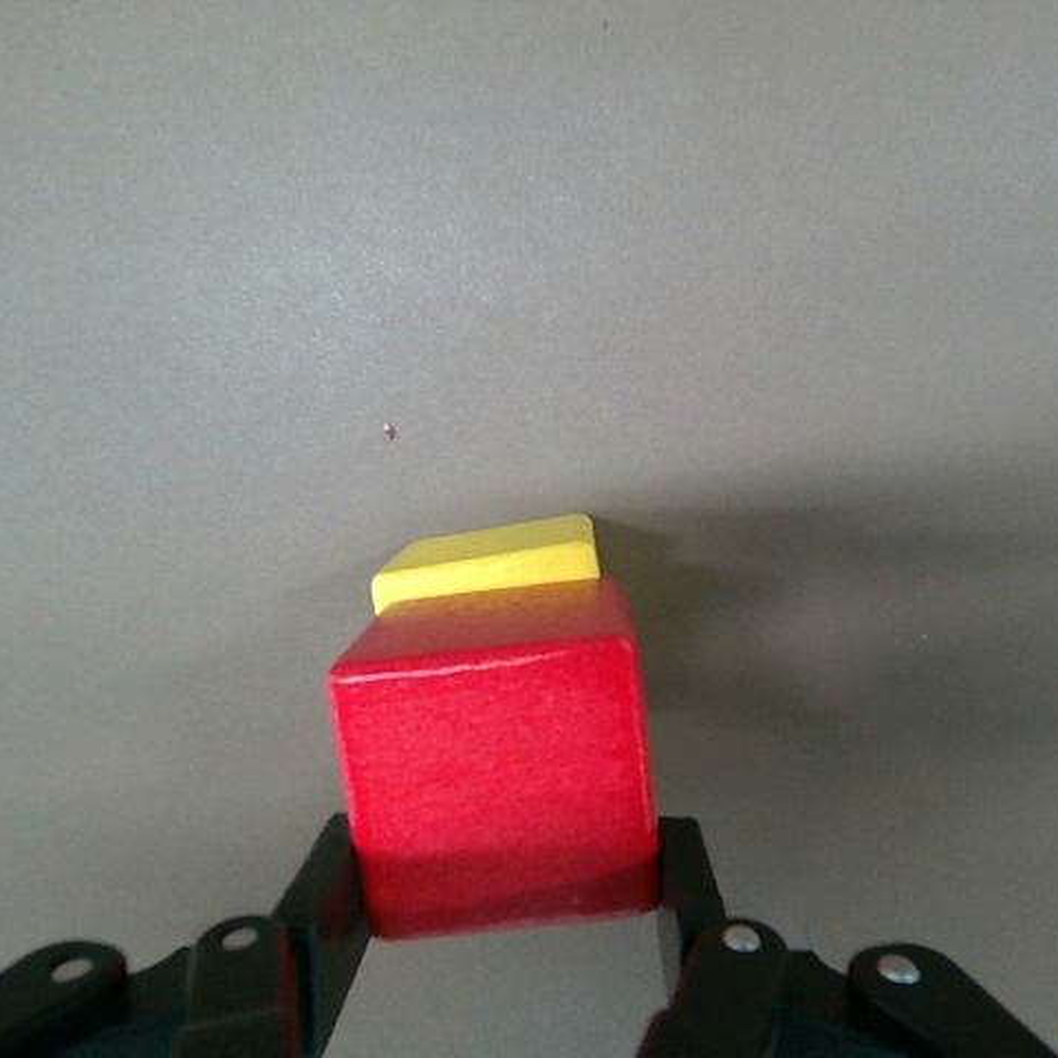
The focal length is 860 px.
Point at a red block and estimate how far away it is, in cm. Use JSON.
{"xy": [488, 706], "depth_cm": 13.7}
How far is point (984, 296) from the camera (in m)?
0.21
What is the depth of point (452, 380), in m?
0.22
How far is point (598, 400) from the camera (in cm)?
21.9
